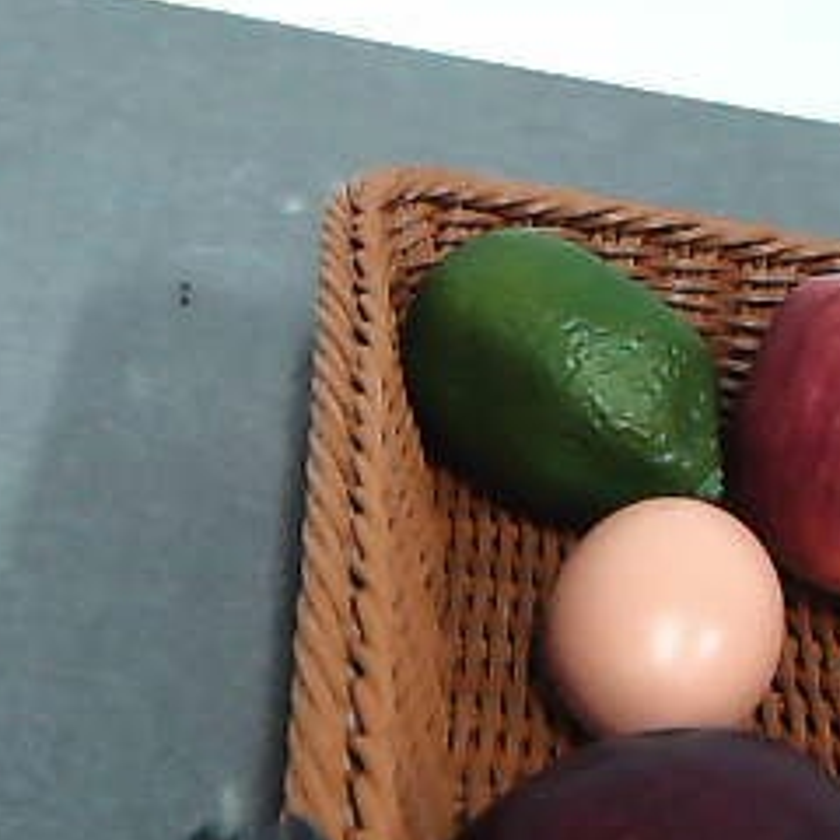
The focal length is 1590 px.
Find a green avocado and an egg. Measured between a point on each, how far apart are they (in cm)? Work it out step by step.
Green avocado: at (561, 386), depth ≈ 35.0 cm
Egg: at (663, 621), depth ≈ 28.8 cm
Gap in the image plane ≈ 4.7 cm
Depth gap = 35.0 − 28.8 = 6.2 cm
Total distance = √(gap in the image plane² + depth gap²) = √(4.7² + 6.2²) = 7.8 cm
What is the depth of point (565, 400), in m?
0.349
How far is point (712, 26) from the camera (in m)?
0.707
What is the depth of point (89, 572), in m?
0.349
